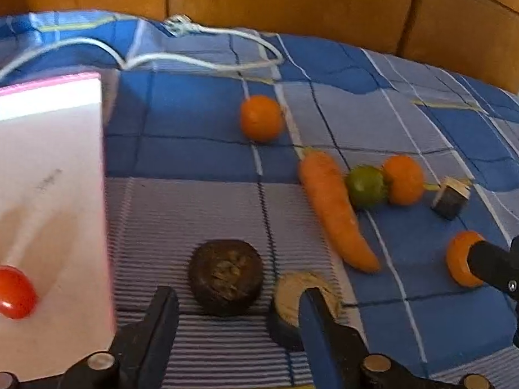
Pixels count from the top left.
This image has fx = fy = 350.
Query: What's the minimum gripper opening that fits around the dark fruit in centimeters? Reply in plain English.
Result: 3.9cm wide.
Query: What distance separates the dark fruit from the camera in centimeters? Reply in plain English.
Result: Maybe 16.9cm.
